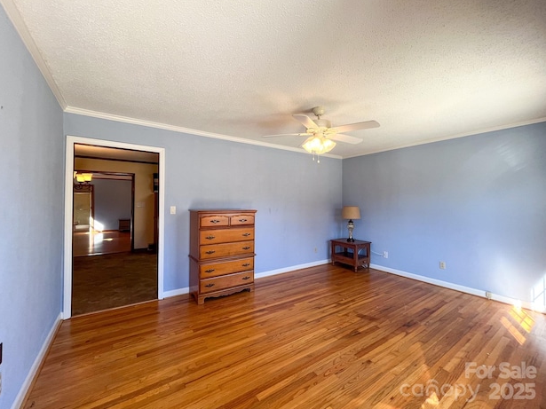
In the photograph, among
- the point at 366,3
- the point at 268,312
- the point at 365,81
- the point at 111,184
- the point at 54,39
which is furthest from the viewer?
the point at 111,184

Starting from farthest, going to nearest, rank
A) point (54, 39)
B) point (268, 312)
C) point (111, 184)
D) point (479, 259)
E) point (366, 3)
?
point (111, 184) > point (479, 259) > point (268, 312) > point (54, 39) > point (366, 3)

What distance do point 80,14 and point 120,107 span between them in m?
1.48

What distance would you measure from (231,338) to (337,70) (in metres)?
2.63

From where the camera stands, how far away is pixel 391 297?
335 centimetres

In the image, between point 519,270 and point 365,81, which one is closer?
point 365,81

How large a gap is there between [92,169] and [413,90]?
22.0 ft

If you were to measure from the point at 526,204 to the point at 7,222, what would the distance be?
5145 millimetres

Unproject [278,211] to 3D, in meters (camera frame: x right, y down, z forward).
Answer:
(0.10, 0.13, 4.43)

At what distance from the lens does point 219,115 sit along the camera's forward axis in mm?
2907

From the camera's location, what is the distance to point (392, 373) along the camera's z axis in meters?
1.87

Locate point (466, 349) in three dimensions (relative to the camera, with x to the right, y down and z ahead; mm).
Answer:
(1798, 1344, 2197)

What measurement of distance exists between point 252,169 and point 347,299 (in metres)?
2.54

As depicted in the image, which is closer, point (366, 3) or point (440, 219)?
point (366, 3)

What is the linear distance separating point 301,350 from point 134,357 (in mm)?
1466

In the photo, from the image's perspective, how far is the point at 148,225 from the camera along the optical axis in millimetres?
6618

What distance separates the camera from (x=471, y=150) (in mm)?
3498

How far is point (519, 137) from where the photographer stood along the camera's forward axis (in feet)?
10.1

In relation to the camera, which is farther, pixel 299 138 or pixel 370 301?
pixel 299 138

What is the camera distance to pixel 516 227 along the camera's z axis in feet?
10.3

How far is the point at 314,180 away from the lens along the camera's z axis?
498 cm

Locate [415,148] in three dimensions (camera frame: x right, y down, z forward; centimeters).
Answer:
(254, -100, 415)

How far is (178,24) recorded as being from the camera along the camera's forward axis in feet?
4.63
